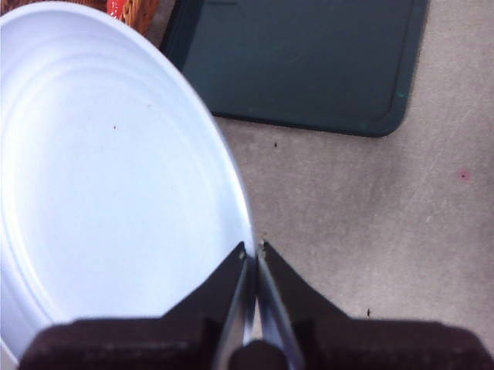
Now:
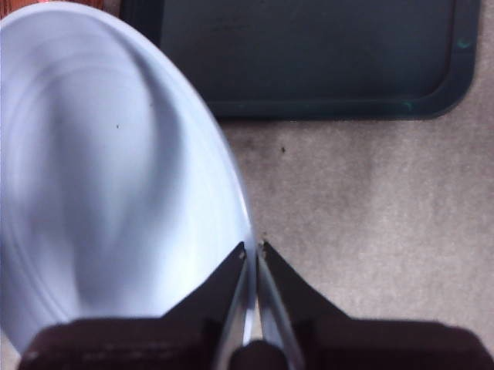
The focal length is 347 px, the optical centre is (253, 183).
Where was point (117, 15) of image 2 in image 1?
[161, 32]
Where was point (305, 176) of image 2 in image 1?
[288, 164]
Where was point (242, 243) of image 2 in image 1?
on the gripper
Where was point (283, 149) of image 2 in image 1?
[275, 144]
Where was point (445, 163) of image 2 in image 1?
[382, 166]
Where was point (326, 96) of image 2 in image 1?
[312, 113]
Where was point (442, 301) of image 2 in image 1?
[371, 255]
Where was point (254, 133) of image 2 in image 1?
[255, 131]
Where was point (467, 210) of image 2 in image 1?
[392, 196]
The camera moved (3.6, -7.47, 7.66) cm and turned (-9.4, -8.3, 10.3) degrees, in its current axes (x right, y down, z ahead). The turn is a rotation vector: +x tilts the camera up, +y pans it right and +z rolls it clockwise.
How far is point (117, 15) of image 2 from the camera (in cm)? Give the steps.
Same point in image 1: (161, 32)
Lens distortion: small
Without the rotation = (161, 32) rotated by (9.4, 8.3, -10.3) degrees = (176, -18)
Parallax in x = 176 - 117 = 59 px
Pixels from centre = 176 - 253 = -77 px
Depth = (focal length × move right - pixels from centre × move ahead) / parallax = (347 × 3.6 - (-77) × 7.66) / 59 = (1249.2 - (-589.82)) / 59 = 1839.02 / 59 = 31.2 cm
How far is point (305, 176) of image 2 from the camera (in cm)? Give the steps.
Same point in image 1: (288, 164)
Lens distortion: small
Without the rotation = (288, 164) rotated by (9.4, 8.3, -10.3) degrees = (332, 94)
Parallax in y = 94 - 176 = -82 px
Pixels from centre = 94 - 183 = -89 px
Depth = (focal length × move down - pixels from centre × move ahead) / parallax = (347 × (-7.47) - (-89) × 7.66) / (-82) = (-2592.09 - (-681.74)) / (-82) = -1910.35 / (-82) = 23.3 cm
